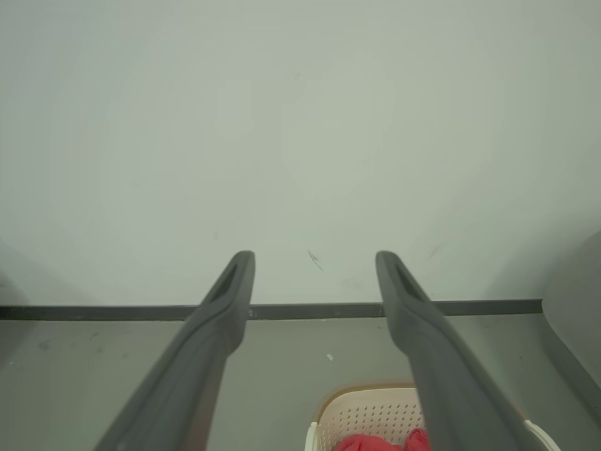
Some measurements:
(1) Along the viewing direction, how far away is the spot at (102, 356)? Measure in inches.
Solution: 24.6 inches.
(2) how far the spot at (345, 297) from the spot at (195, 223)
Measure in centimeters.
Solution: 36.5 centimeters.
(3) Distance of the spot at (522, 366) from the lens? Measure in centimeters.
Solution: 59.2 centimeters.
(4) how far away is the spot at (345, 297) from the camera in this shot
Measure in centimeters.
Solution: 70.5 centimeters.
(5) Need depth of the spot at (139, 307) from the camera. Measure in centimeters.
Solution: 72.5 centimeters.
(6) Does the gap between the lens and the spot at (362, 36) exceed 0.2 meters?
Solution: Yes.
